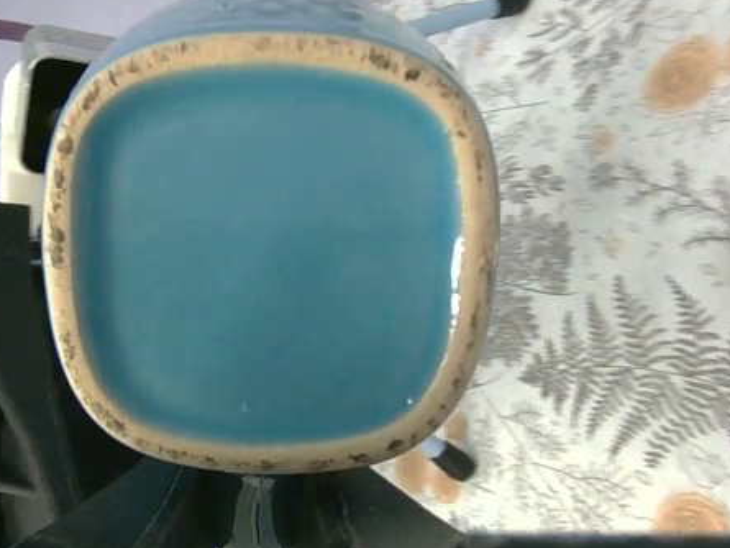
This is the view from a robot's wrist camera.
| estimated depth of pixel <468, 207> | 0.078 m |
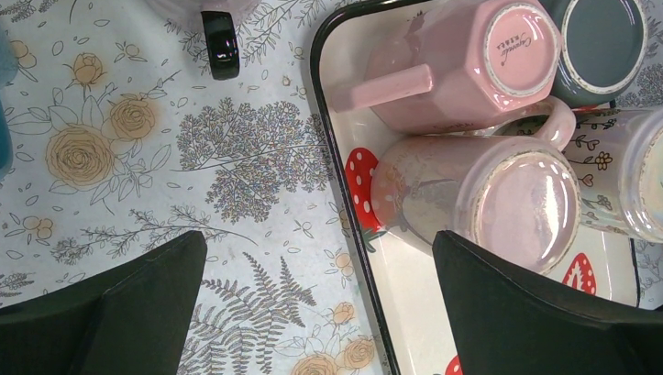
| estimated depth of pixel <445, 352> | 0.347 m |
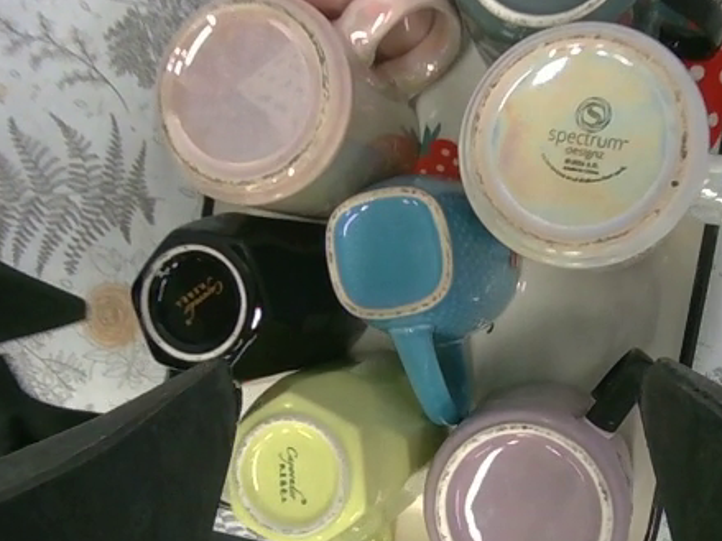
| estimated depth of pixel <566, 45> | 0.239 m |
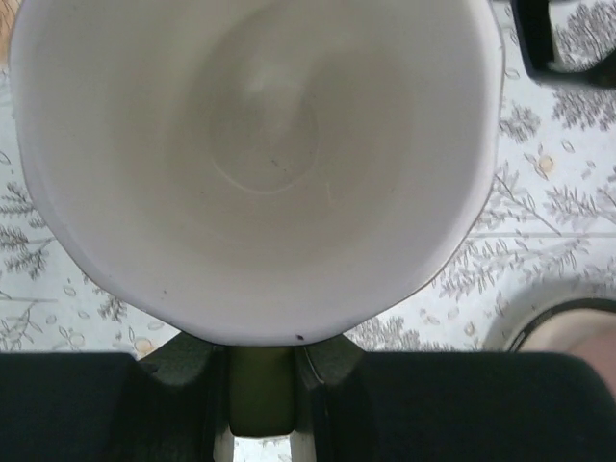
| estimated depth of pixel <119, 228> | 0.085 m |
